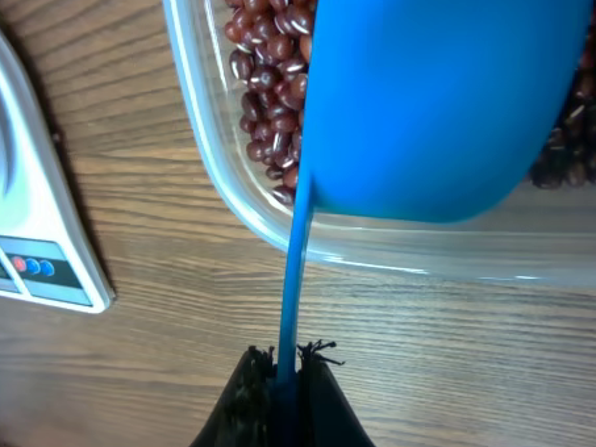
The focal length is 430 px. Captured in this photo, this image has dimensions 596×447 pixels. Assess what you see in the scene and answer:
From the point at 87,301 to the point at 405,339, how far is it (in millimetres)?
209

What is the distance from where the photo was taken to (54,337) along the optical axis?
13.99 inches

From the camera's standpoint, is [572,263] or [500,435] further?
[500,435]

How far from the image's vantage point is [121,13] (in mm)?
199

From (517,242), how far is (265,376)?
0.07 meters

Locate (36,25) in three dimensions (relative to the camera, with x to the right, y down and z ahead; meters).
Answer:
(-0.138, -0.105, 0.221)

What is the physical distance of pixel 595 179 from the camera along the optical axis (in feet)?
0.39

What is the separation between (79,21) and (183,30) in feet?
0.45

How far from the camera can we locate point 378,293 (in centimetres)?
21.5

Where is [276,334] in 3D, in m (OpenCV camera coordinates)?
(-0.013, 0.066, 0.254)

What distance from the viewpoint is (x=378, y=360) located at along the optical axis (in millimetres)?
234

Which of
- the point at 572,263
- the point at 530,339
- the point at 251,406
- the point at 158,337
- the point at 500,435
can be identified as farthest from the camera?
the point at 158,337

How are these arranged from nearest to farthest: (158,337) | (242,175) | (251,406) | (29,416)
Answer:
(251,406), (242,175), (158,337), (29,416)

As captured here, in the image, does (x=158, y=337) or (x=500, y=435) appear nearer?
(x=500, y=435)

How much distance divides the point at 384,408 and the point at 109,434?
0.28 m

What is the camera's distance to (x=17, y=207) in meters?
0.26

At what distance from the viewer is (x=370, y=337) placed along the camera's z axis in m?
0.23

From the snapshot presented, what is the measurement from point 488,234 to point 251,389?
0.08m

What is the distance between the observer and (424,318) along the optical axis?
21.1 cm

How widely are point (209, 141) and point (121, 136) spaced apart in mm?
133

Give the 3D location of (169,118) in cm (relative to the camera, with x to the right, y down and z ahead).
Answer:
(-6.6, -5.3, 21.6)

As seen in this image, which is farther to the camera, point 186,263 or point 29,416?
point 29,416

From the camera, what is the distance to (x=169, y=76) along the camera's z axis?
0.20m
